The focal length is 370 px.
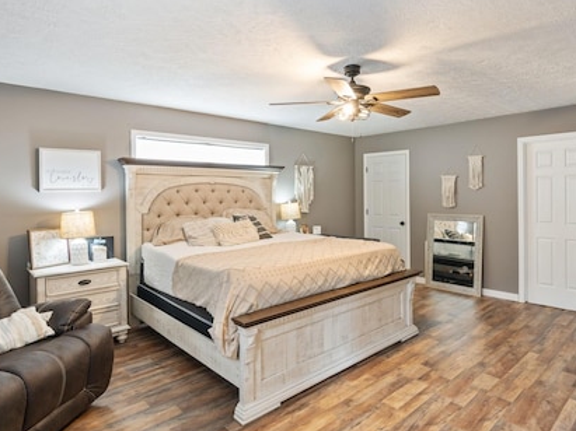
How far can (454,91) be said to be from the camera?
12.0 feet

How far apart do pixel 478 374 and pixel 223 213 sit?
3.12 meters

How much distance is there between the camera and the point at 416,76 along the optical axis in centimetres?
319

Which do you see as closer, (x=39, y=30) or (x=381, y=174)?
(x=39, y=30)

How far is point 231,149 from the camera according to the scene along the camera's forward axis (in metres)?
4.95

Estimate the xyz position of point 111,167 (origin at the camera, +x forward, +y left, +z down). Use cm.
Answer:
(393, 187, -52)

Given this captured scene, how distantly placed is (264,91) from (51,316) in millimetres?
2589

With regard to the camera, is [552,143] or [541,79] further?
[552,143]

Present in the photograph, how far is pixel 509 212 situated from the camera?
15.9ft

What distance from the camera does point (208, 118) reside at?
15.2ft

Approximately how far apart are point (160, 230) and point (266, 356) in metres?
2.09

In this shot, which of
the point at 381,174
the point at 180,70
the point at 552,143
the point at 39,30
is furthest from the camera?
the point at 381,174

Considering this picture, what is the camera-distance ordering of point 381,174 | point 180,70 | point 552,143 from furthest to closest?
point 381,174 → point 552,143 → point 180,70

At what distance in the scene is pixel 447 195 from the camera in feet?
17.6

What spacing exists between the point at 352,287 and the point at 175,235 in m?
2.00

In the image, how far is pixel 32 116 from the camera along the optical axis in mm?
3453

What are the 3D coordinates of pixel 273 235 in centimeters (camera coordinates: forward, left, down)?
(456, 17, 25)

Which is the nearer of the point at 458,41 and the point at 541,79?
the point at 458,41

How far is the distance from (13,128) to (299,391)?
3.36 metres

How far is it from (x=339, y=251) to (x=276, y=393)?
1301mm

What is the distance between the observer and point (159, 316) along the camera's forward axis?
3482 mm

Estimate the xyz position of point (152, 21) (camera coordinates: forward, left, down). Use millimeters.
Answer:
(2182, 809, -1158)

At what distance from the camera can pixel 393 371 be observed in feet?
9.78
